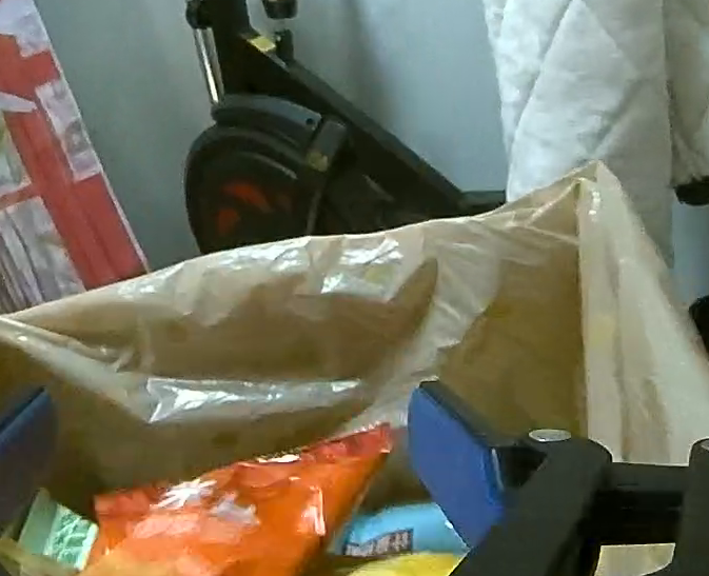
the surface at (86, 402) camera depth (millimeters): 338
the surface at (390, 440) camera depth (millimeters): 305
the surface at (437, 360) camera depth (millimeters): 292
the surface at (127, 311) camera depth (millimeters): 326
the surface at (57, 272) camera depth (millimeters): 1041
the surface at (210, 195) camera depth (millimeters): 1348
